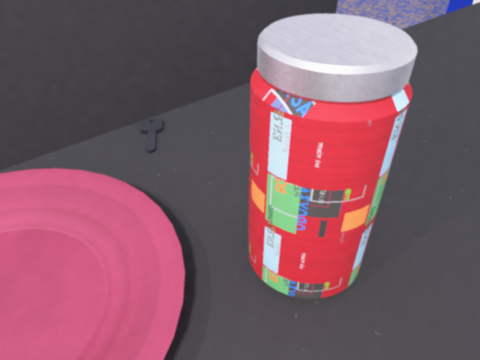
how far apart the jar @ (322, 145) and the key @ (151, 132)
23.7 cm

Could you check if the key @ (151, 132) is closer to the camera than 60 cm? (yes/no)
yes

Find the distance between the spot at (31, 34) and the camera.
59.6 cm

In terms of distance to the camera, which is greater: the spot at (343, 332) or the jar @ (322, 145)?
the spot at (343, 332)

Can you tell how far the spot at (338, 194) is from the camera?
17.0 cm

What's the distance to the spot at (91, 225) from the camera position?
26.2 cm

What's the distance from my viewpoint to the spot at (265, 289)?
23.2 cm

